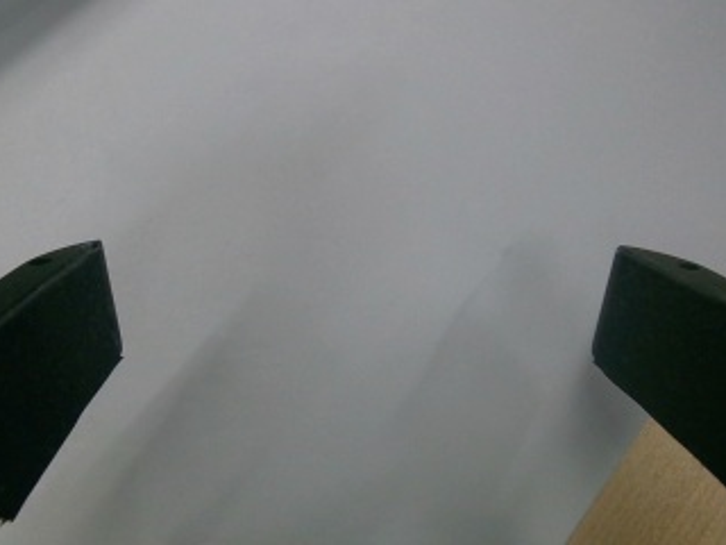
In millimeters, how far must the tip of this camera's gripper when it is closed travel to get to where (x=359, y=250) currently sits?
17

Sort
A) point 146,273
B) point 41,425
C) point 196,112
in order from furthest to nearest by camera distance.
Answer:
point 196,112
point 146,273
point 41,425

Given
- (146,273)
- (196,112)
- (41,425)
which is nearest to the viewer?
(41,425)

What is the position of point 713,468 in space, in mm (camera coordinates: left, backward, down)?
(-50, -74, 28)

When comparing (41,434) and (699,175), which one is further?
(699,175)

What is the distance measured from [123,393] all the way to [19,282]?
5.7cm

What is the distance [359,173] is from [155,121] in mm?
66

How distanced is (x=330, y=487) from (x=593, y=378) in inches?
2.50

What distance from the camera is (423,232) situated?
12.9 centimetres

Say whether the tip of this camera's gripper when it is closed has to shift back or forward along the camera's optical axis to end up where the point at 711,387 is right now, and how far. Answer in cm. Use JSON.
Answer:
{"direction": "back", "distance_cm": 3.9}

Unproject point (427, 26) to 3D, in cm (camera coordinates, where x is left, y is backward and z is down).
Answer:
(-2.0, -15.6, -7.7)

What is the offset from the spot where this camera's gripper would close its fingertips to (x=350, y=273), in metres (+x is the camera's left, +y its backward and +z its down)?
(0.004, -0.013, -0.002)

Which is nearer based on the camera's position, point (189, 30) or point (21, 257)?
point (21, 257)

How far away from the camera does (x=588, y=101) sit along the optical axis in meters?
0.14

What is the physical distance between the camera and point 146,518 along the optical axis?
104 millimetres

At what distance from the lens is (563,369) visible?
0.12 m

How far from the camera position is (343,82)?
149mm

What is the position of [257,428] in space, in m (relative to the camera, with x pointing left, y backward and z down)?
(0.024, -0.111, 0.036)

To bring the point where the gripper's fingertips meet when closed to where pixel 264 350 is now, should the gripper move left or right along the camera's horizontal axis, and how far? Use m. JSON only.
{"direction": "left", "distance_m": 0.025}

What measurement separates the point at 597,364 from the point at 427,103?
3.29 inches

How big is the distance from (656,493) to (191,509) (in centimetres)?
9.8

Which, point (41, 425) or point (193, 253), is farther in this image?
point (193, 253)

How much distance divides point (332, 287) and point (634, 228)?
7.7 cm

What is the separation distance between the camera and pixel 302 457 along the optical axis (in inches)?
4.27

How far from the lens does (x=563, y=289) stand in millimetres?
123

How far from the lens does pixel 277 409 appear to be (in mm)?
113

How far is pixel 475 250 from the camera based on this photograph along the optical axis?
127mm
